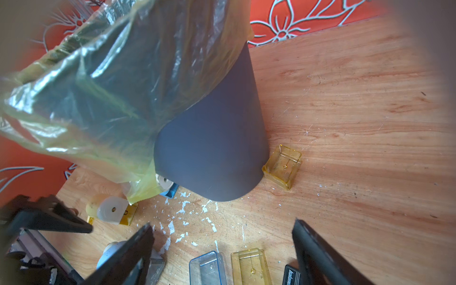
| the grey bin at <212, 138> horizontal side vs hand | left |
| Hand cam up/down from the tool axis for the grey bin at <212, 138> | up |
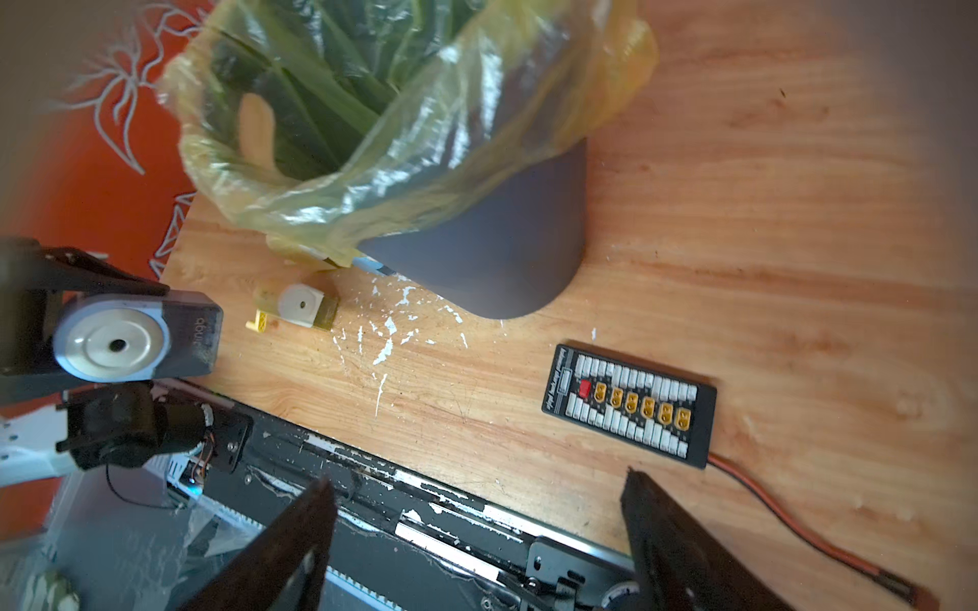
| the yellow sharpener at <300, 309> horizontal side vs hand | left |
